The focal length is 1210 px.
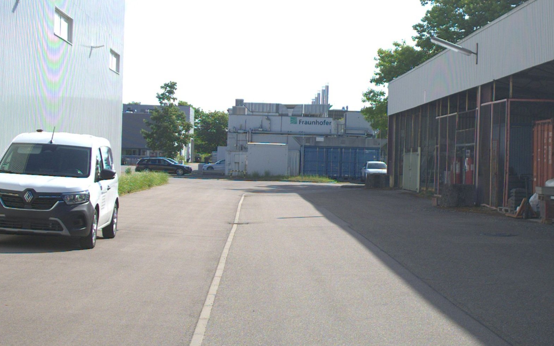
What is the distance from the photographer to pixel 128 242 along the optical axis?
20.8 m

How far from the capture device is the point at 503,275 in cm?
1571

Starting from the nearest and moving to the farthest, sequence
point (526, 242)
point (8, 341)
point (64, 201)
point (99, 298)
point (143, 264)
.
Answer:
point (8, 341) < point (99, 298) < point (143, 264) < point (64, 201) < point (526, 242)

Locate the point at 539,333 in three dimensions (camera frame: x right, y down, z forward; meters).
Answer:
(2.28, 1.39, 10.47)

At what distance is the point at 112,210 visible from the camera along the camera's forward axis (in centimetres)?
1948

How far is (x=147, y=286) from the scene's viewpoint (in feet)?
46.4

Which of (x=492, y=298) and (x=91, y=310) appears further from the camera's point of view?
(x=492, y=298)

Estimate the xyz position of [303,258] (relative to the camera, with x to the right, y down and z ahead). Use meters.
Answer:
(0.41, 1.30, 18.54)

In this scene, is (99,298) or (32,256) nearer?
(99,298)

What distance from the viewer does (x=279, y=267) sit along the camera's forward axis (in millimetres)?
17105

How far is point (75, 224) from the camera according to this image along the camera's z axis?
18.0 m

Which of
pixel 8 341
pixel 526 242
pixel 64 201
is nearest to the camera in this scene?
pixel 8 341

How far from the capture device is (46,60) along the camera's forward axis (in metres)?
39.4

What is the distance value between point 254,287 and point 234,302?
1.37 metres

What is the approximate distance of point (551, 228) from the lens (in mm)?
26535

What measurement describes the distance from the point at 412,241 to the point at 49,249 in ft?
23.2

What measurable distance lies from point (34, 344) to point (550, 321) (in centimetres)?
480

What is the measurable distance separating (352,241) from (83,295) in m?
9.64

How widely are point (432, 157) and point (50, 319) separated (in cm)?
4451

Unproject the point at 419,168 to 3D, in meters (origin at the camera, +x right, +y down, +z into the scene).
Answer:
(6.85, -0.20, 58.19)

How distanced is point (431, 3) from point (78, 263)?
60651mm

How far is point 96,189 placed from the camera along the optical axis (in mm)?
18452

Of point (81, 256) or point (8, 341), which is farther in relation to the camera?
point (81, 256)
